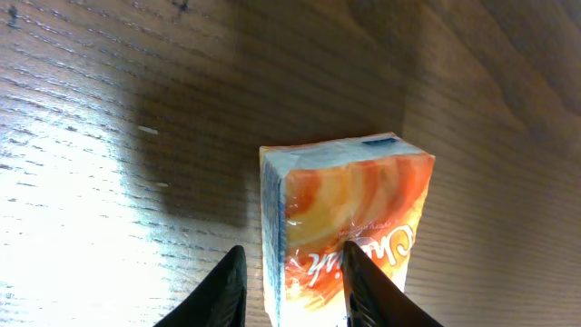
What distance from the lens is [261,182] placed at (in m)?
0.101

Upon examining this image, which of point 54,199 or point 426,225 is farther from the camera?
point 426,225

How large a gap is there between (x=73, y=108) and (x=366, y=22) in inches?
3.63

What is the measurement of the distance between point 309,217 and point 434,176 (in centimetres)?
7.9

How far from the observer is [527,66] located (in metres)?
0.130

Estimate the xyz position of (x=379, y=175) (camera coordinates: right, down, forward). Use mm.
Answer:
(27, 4, 87)

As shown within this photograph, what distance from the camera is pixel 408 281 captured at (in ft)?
0.497

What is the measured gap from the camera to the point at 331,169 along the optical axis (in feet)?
0.268

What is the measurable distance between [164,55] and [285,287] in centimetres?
7.5

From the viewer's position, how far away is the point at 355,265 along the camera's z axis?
0.077m

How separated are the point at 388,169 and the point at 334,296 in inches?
1.76

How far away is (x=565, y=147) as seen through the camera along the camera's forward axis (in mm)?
159

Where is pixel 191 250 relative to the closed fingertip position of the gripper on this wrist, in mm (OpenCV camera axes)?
(-34, -4, 9)

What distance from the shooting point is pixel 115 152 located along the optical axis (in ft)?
0.281

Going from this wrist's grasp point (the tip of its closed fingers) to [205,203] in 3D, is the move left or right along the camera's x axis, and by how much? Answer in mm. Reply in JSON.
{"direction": "left", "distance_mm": 28}

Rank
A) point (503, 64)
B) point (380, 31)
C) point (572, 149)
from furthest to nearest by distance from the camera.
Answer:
point (572, 149) > point (503, 64) > point (380, 31)

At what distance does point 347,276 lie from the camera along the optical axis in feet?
0.277

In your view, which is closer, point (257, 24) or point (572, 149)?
point (257, 24)

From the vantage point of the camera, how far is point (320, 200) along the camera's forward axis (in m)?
0.082

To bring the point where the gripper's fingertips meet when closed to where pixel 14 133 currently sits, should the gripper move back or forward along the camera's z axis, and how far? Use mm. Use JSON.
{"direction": "back", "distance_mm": 19}

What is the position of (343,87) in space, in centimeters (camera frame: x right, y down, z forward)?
(2.0, -2.6, 10.3)

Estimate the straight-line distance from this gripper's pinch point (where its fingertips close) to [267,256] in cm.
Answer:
1.0

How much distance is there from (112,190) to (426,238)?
0.137m

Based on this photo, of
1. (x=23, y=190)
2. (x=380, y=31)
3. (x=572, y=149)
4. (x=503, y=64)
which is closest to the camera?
(x=23, y=190)

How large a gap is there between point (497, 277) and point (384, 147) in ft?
0.485

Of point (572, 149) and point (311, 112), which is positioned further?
point (572, 149)

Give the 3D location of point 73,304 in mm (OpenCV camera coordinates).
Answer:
(-71, 47, 96)
